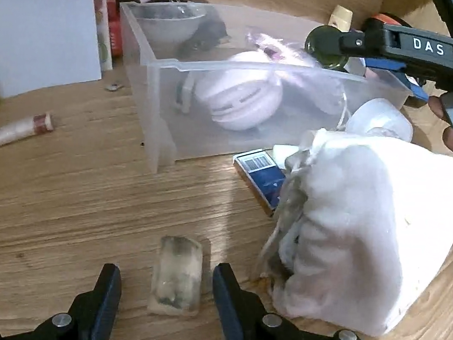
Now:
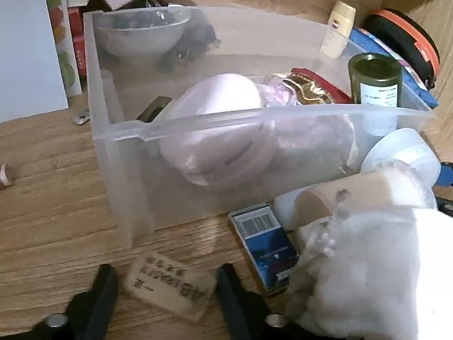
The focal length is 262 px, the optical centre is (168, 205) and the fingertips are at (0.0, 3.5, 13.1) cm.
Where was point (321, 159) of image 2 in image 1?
[314, 116]
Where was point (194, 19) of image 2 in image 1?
[209, 15]
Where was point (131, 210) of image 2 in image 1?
[160, 138]
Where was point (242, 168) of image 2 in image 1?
[253, 107]
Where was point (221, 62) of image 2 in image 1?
[231, 52]
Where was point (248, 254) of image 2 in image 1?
[252, 182]
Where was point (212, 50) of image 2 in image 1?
[223, 44]
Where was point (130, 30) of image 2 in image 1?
[155, 20]
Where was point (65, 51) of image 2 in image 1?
[102, 32]
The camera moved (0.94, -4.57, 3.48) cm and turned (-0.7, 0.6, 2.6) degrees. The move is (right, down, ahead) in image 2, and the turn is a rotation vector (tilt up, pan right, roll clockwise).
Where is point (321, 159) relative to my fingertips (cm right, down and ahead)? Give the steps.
Match in image 1: (314, 116)
Lens distortion: too large to triangulate
Estimated depth ≈ 12.9 cm
Right of the camera ≈ 8.7 cm
Down from the camera ≈ -2.6 cm
Offset = (right, down, depth) - fingertips = (8.7, -2.6, 12.9) - (0.0, 3.5, 13.1) = (8.7, -6.1, -0.2) cm
Would the fingertips close on that exact spot? no
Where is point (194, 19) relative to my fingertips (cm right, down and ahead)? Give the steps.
Match in image 1: (209, 15)
Lens distortion: too large to triangulate
Estimated depth ≈ 18.2 cm
Right of the camera ≈ 2.2 cm
Down from the camera ≈ -15.9 cm
Offset = (right, down, depth) - fingertips = (2.2, -15.9, 18.2) - (0.0, 3.5, 13.1) = (2.2, -19.4, 5.1) cm
Would the fingertips close on that exact spot? no
